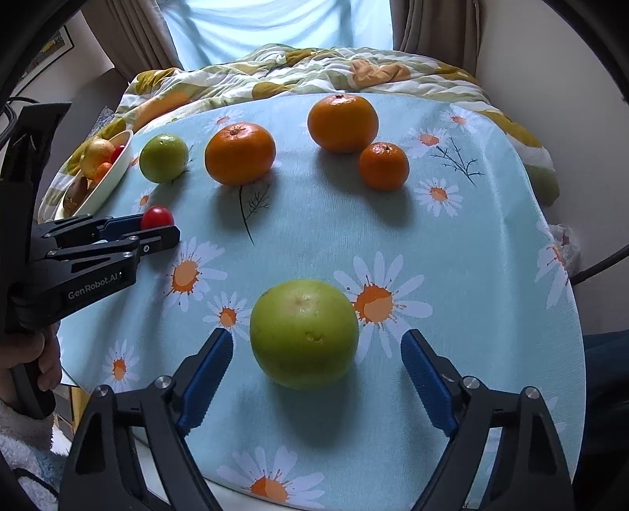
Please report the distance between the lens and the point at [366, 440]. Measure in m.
It's about 0.103 meters away.
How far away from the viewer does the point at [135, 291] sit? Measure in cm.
About 16.4 centimeters.
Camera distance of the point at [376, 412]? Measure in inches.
4.3 inches.
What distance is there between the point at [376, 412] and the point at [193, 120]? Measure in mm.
approx 405 millimeters
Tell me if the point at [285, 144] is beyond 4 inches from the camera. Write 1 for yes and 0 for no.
1
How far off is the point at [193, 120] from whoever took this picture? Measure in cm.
It's about 27.8 centimeters away.
